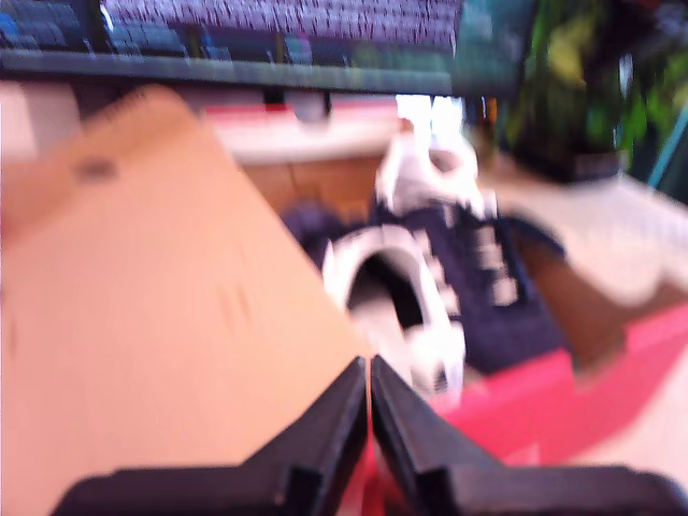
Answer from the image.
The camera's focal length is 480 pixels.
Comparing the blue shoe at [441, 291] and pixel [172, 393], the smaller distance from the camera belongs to pixel [172, 393].
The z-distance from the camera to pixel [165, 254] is 12 inches.
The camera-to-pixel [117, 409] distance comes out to 9 inches.
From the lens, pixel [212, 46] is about 18 inches away.
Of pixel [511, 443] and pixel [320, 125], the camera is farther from pixel [320, 125].
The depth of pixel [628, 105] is 27 inches.
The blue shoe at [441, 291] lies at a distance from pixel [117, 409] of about 8 inches.
